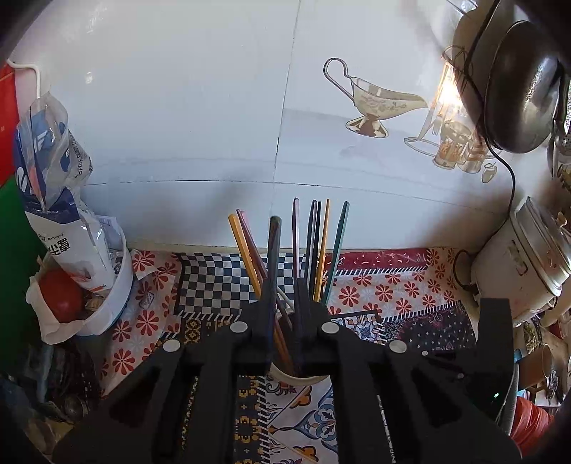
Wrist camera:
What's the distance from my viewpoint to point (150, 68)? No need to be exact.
Estimated at 0.14 m.

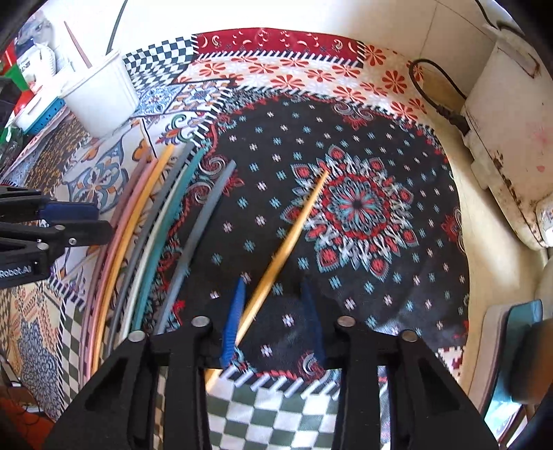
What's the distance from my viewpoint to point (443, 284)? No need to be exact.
Estimated at 0.12 m.

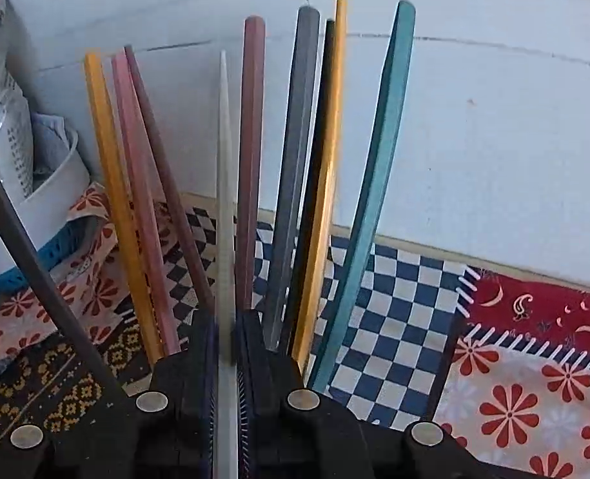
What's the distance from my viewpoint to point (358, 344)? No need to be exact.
Estimated at 0.25 m.

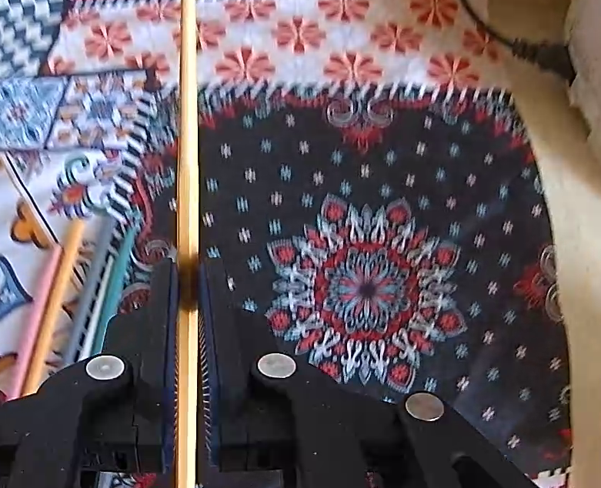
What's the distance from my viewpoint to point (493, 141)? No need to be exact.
Estimated at 0.28 m.

